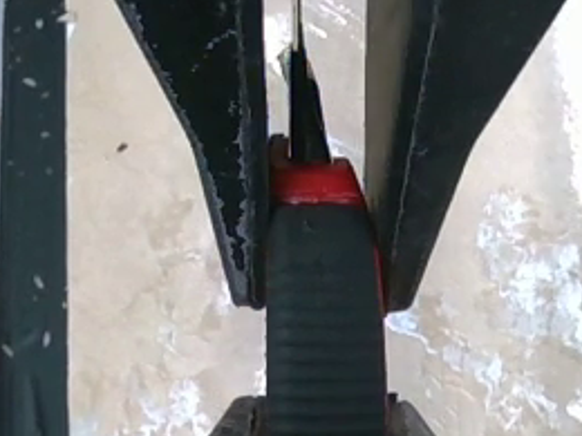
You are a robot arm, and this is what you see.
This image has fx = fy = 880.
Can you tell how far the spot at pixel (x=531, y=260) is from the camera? approx. 33.6 cm
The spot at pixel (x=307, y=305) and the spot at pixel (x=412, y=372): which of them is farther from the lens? the spot at pixel (x=412, y=372)
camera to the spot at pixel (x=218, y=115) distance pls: approx. 10.0 cm
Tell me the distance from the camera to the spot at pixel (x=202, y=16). approx. 8.9 cm
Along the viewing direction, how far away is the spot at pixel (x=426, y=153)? approx. 10.6 cm
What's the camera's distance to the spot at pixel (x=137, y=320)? approx. 36.7 cm
